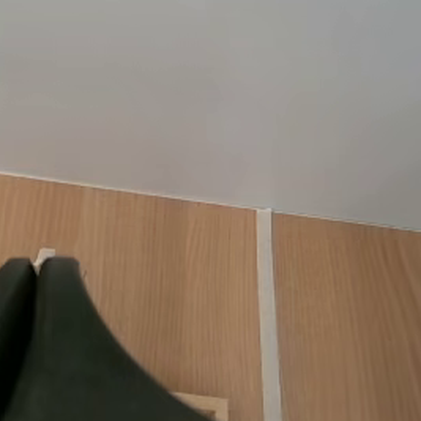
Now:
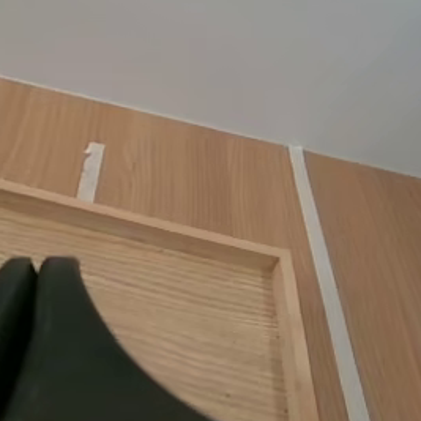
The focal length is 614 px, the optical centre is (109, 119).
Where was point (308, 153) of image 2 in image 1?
[277, 215]
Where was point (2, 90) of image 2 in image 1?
out of view
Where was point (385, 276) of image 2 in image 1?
[336, 383]
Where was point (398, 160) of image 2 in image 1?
[374, 213]
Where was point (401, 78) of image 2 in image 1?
[371, 156]
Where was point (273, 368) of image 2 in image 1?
out of view
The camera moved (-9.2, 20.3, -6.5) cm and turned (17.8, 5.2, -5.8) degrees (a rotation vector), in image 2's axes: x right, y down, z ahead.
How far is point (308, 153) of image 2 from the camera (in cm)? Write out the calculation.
In image 1: (277, 215)
Lens distortion: small
Without the rotation = (277, 215) rotated by (-17.8, -5.2, 5.8) degrees = (211, 439)
Shift in y = 439 - 153 = 286 px
Pixels from centre = 439 - 119 = 320 px
Depth = (focal length · move down - pixels from centre · move ahead) / shift = (614 · 20.3 - 320 · (-6.5)) / 286 = (12464.2 - (-2080)) / 286 = 14544.2 / 286 = 50.9 cm
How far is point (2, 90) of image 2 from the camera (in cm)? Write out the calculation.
In image 1: out of view, so can't triangulate
Depth by eye ≈ 49.4 cm
